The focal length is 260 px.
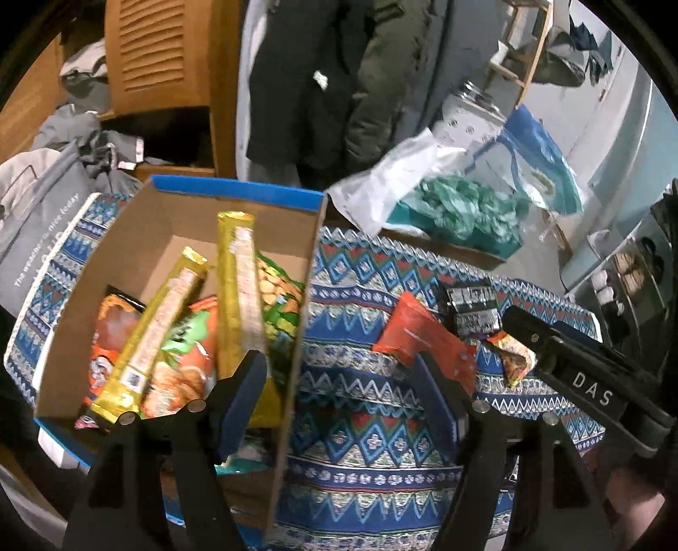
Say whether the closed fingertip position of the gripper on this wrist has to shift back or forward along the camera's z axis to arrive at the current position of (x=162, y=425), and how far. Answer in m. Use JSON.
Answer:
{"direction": "back", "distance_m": 0.069}

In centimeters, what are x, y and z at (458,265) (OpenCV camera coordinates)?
(18.7, -3.0, 37.0)

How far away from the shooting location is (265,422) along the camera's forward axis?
164mm

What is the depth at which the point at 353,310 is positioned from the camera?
0.298 metres

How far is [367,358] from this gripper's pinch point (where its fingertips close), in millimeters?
149

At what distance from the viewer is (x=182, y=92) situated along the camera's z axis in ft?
1.393

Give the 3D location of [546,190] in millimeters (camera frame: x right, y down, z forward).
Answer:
(417, -188, 367)

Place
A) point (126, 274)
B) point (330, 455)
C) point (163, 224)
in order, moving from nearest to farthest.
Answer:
point (330, 455), point (126, 274), point (163, 224)

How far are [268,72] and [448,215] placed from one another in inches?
17.11

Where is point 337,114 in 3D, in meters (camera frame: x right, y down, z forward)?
(0.001, -0.337, 0.432)

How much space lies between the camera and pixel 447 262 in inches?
14.52

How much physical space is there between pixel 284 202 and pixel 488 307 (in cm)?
30.9

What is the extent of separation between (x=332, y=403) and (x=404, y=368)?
9.4 cm

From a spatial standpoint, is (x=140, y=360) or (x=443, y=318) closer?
(x=140, y=360)

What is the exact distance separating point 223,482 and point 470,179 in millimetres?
713

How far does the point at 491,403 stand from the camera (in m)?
0.285

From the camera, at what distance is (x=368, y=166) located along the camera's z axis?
0.477 meters

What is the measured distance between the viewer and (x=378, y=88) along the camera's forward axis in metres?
0.346

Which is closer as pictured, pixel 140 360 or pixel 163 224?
pixel 140 360

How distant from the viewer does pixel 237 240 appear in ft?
0.773

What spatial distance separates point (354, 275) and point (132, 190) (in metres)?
0.809

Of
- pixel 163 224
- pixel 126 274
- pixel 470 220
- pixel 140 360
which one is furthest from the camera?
pixel 470 220

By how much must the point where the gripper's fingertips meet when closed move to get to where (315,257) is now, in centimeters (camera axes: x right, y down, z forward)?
(-1.8, -5.7, 7.9)

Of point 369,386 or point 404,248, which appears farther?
point 404,248

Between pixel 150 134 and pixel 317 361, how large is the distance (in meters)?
0.962

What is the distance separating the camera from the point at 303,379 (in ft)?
0.859

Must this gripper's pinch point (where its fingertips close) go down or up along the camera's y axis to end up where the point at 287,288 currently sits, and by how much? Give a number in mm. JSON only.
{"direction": "up", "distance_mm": 32}
